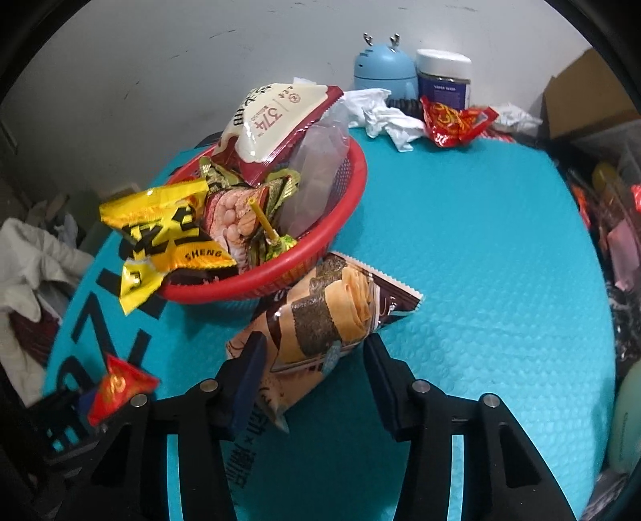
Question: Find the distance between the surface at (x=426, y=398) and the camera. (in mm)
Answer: 65mm

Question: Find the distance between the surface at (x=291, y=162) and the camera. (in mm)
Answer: 133mm

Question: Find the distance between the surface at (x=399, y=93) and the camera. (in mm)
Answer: 224mm

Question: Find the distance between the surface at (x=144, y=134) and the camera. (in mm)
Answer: 446mm

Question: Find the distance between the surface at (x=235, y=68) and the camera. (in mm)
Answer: 293mm

